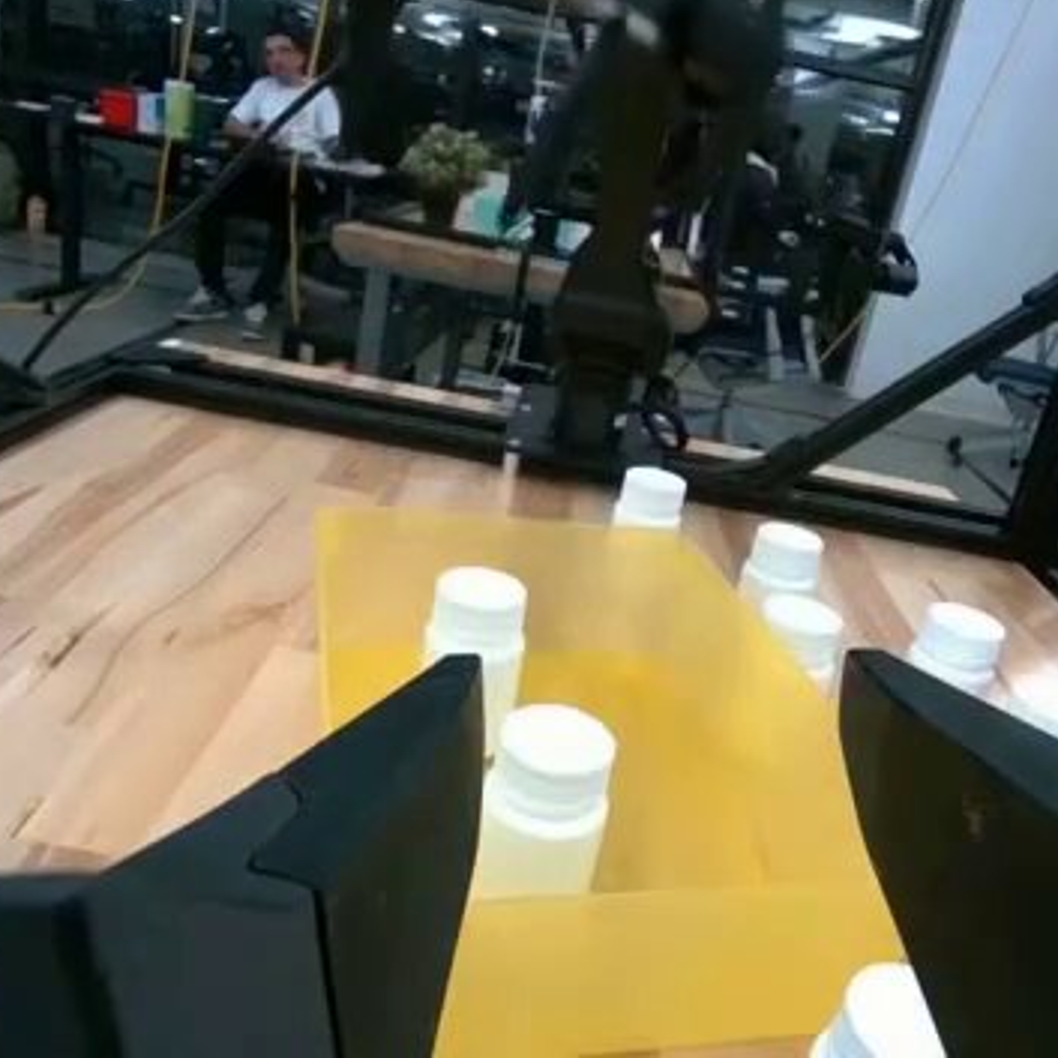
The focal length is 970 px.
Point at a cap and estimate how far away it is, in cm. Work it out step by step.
Position in the image: (960, 636)
Edges: (926, 624), (999, 652)
Size in pixels = √((999 − 926)² + (652 − 624)²) = 78 px
True size ≈ 3.4 cm
Depth = focal length × true size / size in pixels = 970 × 3.4 / 78 = 42.3 cm
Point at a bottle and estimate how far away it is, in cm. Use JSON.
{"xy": [549, 783], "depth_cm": 28.1}
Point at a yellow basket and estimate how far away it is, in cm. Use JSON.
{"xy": [720, 933], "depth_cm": 26.2}
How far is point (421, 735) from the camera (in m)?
0.083
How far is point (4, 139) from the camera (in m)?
3.894
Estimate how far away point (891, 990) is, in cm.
22.6
